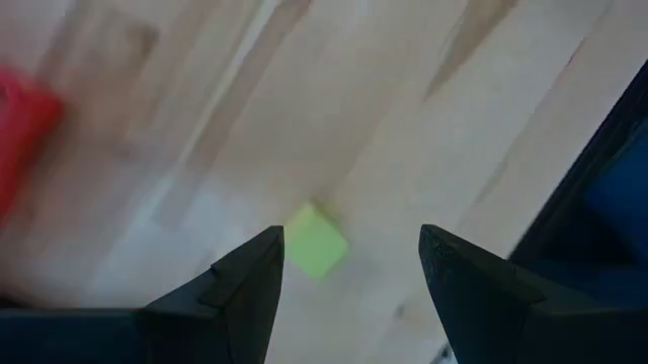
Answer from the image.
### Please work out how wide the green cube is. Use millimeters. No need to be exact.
41 mm

